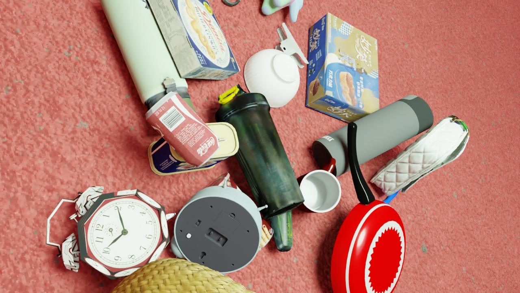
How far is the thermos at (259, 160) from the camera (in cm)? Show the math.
Opposite edges: (231, 87), (291, 210)
Physical span across the view ≈ 22.4 cm
Apparent span = sqrt((291 - 231)^2 + (210 - 87)^2) = 137 px
Focal length ≈ 370 px
Depth = focal length * physical span / apparent span = 370 * 22.4 / 137 = 60.5 cm
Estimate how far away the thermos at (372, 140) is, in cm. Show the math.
Opposite edges: (315, 162), (429, 106)
Physical span across the view ≈ 25.6 cm
Apparent span = sqrt((429 - 315)^2 + (162 - 106)^2) = 127 px
Depth = focal length * physical span / apparent span = 370 * 25.6 / 127 = 74.6 cm
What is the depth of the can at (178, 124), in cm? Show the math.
Opposite edges: (157, 102), (210, 157)
Physical span across the view ≈ 10.1 cm
Apparent span = sqrt((210 - 157)^2 + (157 - 102)^2) = 76 px
Depth = focal length * physical span / apparent span = 370 * 10.1 / 76 = 49.2 cm
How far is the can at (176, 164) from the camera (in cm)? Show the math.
Opposite edges: (149, 165), (237, 136)
Physical span across the view ≈ 14.2 cm
Apparent span = sqrt((237 - 149)^2 + (165 - 136)^2) = 93 px
Depth = focal length * physical span / apparent span = 370 * 14.2 / 93 = 56.5 cm
